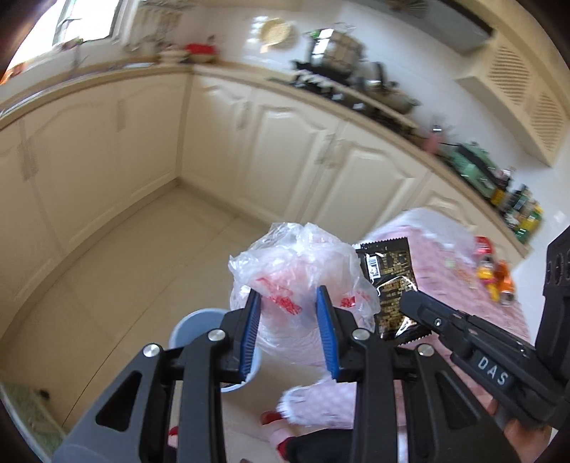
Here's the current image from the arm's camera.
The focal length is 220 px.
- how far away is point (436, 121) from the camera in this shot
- The camera is 97.3 cm from point (436, 121).
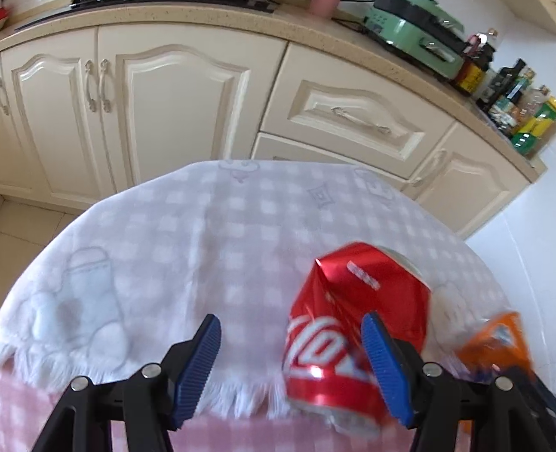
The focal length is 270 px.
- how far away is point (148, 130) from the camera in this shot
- The camera is 56.7 cm from point (148, 130).
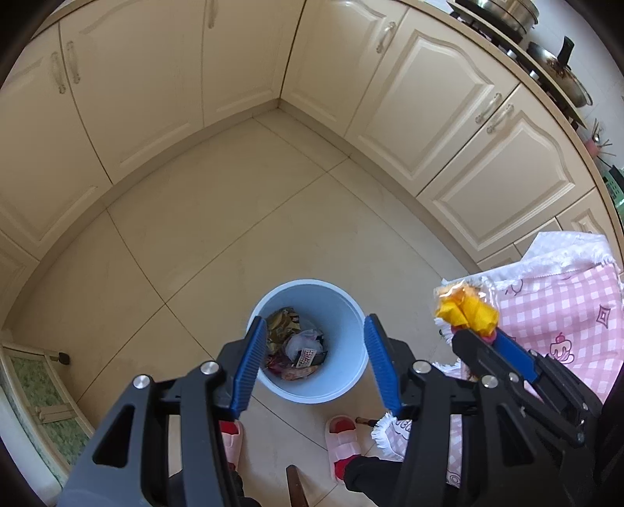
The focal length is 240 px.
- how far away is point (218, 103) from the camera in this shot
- The camera is 74.6 cm from point (218, 103).
